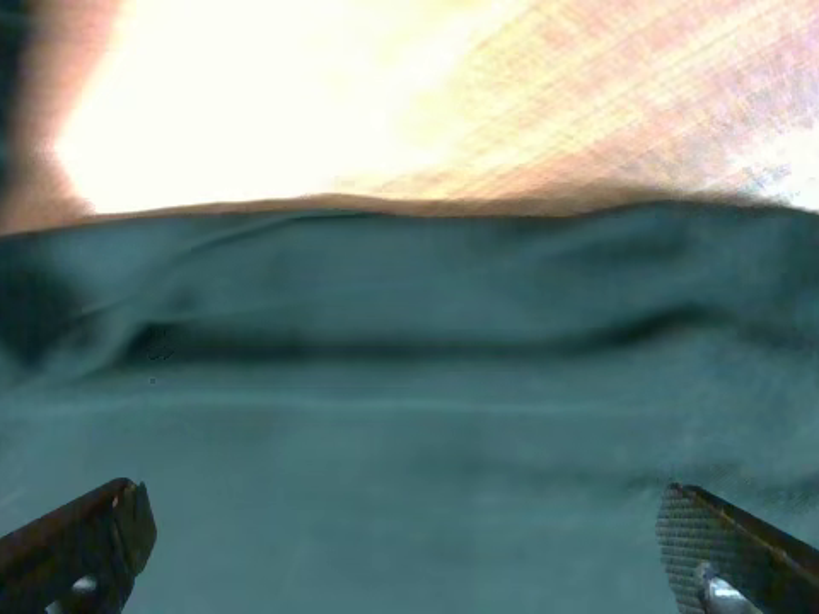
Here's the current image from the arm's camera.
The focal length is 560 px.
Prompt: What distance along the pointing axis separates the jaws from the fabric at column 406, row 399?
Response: approximately 0.078 m

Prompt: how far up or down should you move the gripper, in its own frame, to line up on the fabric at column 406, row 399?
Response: 0.031 m down

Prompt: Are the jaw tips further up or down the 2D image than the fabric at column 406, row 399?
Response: down

